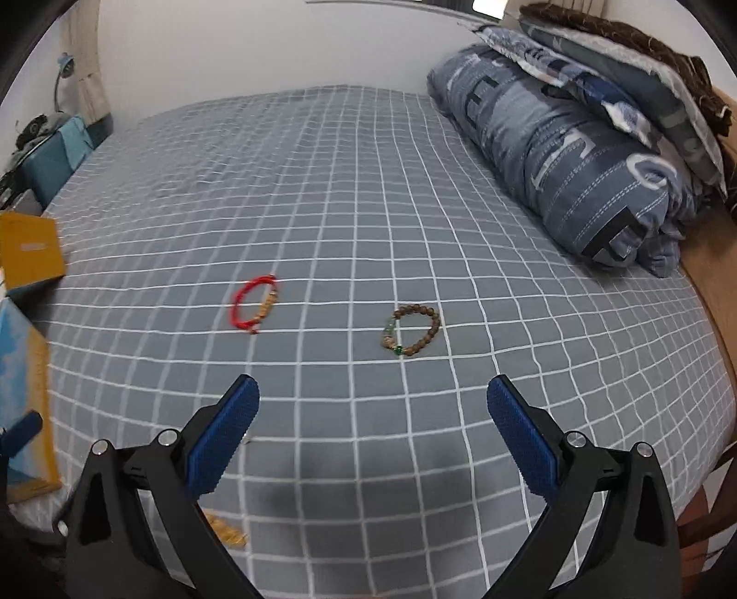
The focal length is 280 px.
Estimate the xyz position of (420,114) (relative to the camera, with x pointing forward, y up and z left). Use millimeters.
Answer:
(749, 583, -137)

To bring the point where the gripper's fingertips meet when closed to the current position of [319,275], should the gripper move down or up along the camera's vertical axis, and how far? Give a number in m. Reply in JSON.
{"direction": "up", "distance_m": 0.067}

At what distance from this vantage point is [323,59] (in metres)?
0.73

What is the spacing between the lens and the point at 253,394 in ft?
0.34

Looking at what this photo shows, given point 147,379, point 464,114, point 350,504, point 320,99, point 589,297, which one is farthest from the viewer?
point 320,99

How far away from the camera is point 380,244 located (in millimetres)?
387

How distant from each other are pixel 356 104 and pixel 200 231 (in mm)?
667

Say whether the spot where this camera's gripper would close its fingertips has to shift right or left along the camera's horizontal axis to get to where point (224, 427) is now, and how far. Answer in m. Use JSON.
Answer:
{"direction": "left", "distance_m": 0.052}

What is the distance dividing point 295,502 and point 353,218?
0.38 meters

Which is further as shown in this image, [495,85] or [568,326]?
[495,85]

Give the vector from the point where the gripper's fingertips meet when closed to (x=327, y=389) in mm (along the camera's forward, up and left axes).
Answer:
(119, -45, 46)

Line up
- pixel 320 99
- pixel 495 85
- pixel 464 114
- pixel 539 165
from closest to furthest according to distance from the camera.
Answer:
1. pixel 539 165
2. pixel 495 85
3. pixel 464 114
4. pixel 320 99

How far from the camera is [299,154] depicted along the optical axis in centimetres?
57.9

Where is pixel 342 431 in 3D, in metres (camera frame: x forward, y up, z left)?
(0.225, -0.114, 0.030)

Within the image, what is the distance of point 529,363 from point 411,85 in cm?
104.4

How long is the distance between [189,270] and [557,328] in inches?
19.23

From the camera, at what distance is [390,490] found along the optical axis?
0.642 feet

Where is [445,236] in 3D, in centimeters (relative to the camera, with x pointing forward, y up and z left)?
(41.3, 9.7, -10.4)

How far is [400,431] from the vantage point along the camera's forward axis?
229 millimetres

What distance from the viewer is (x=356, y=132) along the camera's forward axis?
0.66 m

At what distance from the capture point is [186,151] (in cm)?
59.3

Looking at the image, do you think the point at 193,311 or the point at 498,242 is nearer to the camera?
the point at 193,311

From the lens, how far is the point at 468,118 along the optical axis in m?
0.61

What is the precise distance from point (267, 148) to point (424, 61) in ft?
2.26

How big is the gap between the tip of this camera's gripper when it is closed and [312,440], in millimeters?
133

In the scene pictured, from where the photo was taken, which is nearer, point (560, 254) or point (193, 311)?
point (193, 311)

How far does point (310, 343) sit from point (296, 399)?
0.198 feet
